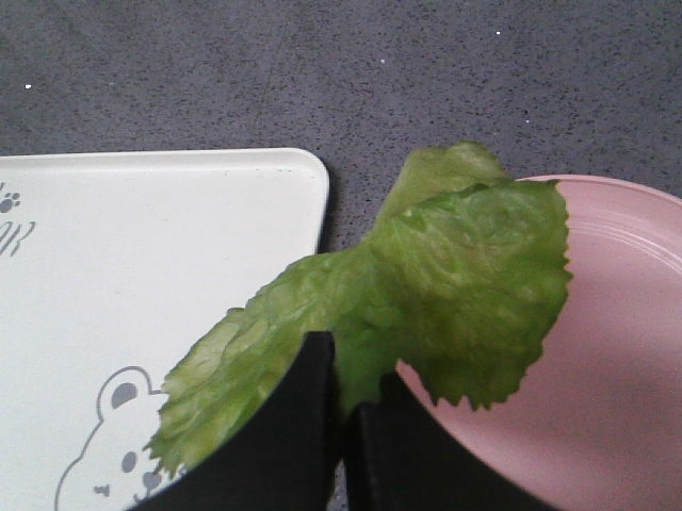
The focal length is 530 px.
camera distance: the spot at 167,367 less than the spot at 556,265? No
camera distance: the spot at 326,201 less than the spot at 526,331? No
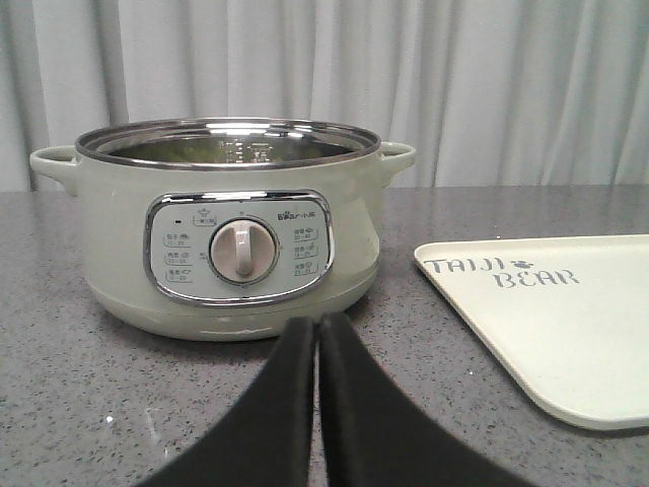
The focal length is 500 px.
camera distance: the spot at 469,115 less than the spot at 152,406? No
camera distance: the spot at 531,132 less than the spot at 287,307? No
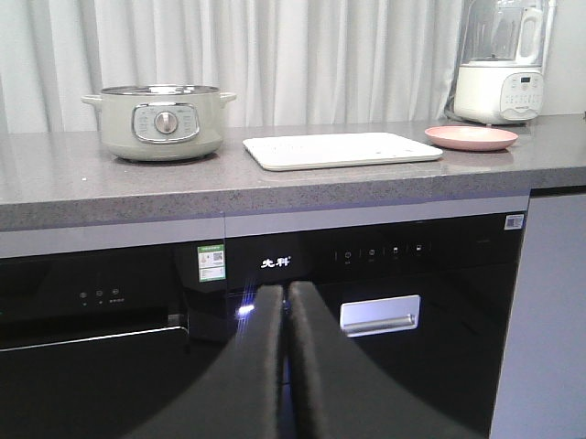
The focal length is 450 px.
camera distance: the spot at 304,397 less than the spot at 481,412? Yes
camera distance: the spot at 504,169 less than the spot at 313,72? Yes
